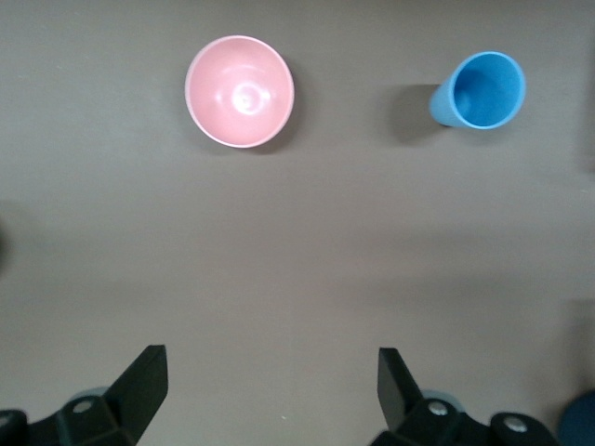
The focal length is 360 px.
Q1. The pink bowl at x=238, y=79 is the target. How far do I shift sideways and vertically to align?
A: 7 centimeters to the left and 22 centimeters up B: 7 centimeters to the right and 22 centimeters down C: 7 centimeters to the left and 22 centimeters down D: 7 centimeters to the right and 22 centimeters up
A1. A

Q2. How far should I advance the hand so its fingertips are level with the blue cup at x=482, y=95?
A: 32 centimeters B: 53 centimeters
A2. A

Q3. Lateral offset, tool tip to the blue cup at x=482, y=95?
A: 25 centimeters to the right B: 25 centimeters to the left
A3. A

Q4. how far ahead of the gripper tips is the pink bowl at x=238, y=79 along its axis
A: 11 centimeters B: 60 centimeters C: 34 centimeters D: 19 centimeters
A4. C

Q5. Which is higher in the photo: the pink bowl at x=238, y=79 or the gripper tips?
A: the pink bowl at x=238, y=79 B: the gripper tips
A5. A

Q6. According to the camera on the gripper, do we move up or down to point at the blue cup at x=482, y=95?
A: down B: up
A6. B

